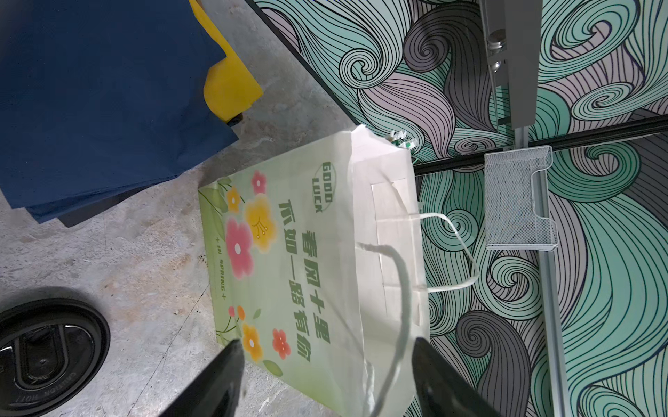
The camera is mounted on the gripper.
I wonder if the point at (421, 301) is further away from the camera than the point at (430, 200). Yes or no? no
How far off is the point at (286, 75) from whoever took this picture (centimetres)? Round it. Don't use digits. forty-eight centimetres
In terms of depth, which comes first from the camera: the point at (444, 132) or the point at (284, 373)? the point at (284, 373)
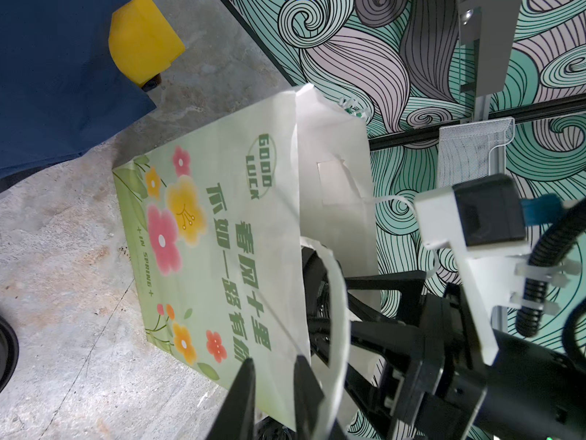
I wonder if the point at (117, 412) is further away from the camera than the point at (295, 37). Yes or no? no
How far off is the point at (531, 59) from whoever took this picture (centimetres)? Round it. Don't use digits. fifty-seven centimetres
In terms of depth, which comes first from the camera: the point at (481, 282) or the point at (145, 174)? the point at (481, 282)
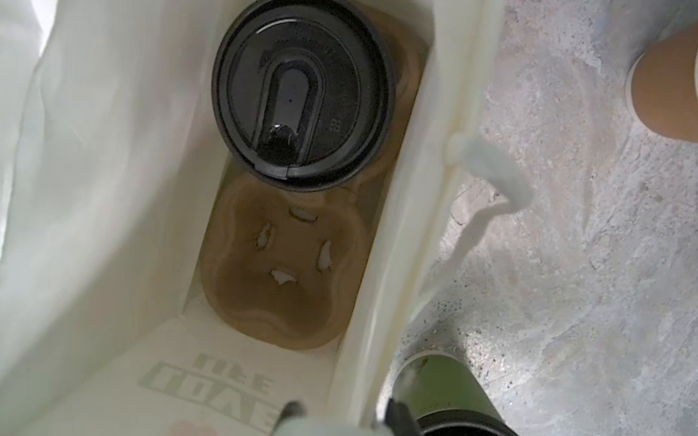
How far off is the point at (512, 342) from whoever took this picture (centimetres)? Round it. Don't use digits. thirty-five centimetres
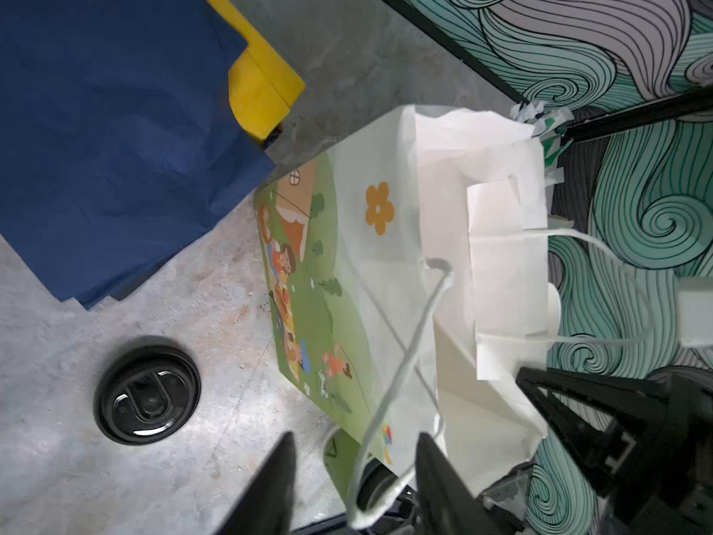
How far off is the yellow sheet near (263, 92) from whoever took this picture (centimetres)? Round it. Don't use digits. thirty centimetres
